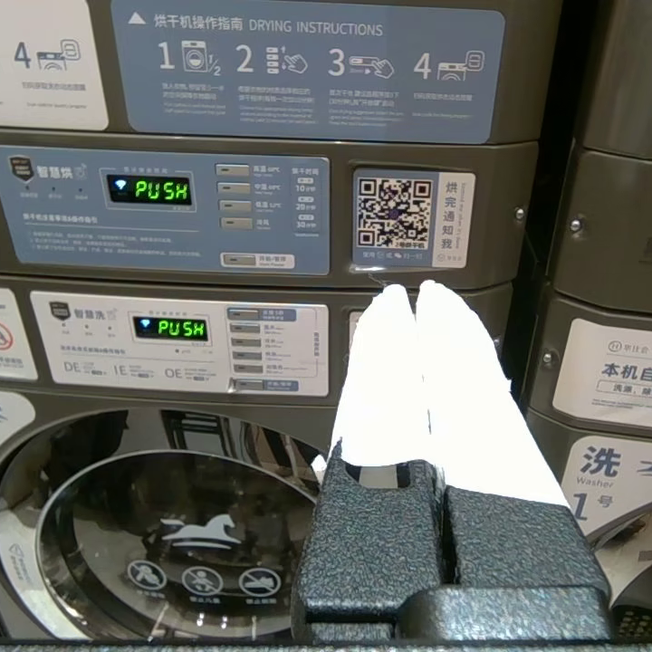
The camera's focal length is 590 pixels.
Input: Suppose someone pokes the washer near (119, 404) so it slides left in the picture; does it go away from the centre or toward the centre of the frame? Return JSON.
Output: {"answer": "away from the centre"}
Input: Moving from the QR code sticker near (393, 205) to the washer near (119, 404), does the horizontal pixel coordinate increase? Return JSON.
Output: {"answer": "no"}
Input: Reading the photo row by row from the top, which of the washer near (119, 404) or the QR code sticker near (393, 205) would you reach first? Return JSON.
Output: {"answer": "the QR code sticker"}
